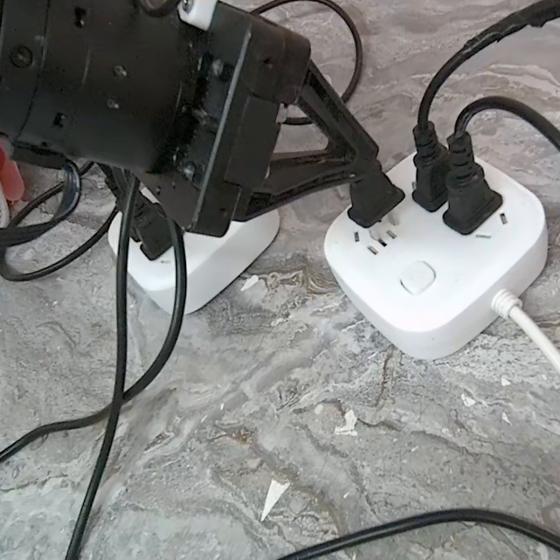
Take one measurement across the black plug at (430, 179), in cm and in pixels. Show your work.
Actual span ≈ 4.3 cm
Opposite edges: (430, 211), (431, 123)
Span in pixels = sqrt((431 - 430)^2 + (211 - 123)^2) = 88 px
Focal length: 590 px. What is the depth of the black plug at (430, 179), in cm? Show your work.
Distance from the camera = focal length * actual span / span in pixels = 590 * 4.3 / 88 = 28.8 cm
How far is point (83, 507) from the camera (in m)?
0.324
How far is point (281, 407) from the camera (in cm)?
31.7
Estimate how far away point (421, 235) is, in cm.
30.8
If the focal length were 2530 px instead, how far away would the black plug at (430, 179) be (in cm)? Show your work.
Distance from the camera = focal length * actual span / span in pixels = 2530 * 4.3 / 88 = 123.6 cm
